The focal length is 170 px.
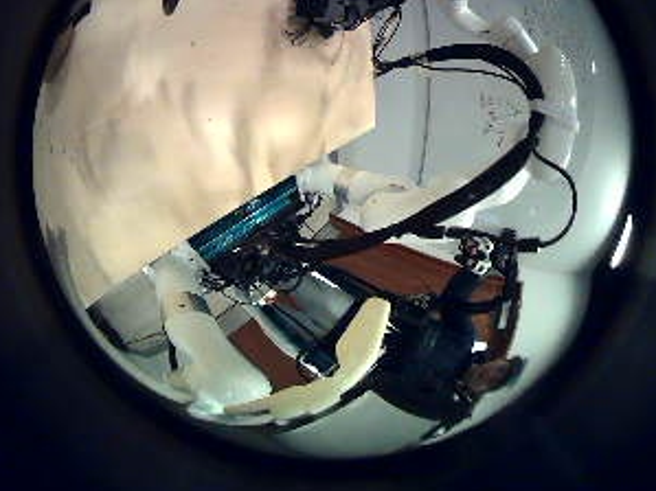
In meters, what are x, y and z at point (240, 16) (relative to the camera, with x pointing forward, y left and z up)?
(0.064, 0.166, 0.330)

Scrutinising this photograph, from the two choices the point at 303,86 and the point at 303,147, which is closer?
the point at 303,86

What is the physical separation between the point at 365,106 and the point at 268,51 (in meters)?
0.42

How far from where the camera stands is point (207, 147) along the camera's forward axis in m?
0.20

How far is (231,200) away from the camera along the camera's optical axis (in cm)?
29.8

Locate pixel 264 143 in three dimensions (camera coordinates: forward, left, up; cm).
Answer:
(27.4, 13.2, 18.7)

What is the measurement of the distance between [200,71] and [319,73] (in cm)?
28.0

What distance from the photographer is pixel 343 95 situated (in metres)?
0.34

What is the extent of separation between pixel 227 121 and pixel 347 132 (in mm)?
385

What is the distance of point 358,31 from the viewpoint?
207 mm

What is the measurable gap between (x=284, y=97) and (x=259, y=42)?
4.90 inches

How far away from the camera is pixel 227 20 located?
0.06 meters

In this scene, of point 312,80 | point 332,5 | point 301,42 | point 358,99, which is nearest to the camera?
point 332,5

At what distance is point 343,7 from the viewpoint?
2.91 inches

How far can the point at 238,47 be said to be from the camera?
11.1 centimetres

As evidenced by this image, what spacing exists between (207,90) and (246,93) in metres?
0.07

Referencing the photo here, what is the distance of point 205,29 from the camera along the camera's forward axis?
2.29 inches

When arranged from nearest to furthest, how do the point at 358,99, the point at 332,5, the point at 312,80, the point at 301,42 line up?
the point at 332,5
the point at 301,42
the point at 312,80
the point at 358,99

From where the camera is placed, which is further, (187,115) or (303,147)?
(303,147)

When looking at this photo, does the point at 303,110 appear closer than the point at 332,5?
No

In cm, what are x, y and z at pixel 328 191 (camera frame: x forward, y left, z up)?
(42.3, 0.0, 13.6)

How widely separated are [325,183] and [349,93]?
30.4cm

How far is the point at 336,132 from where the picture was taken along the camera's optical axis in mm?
408
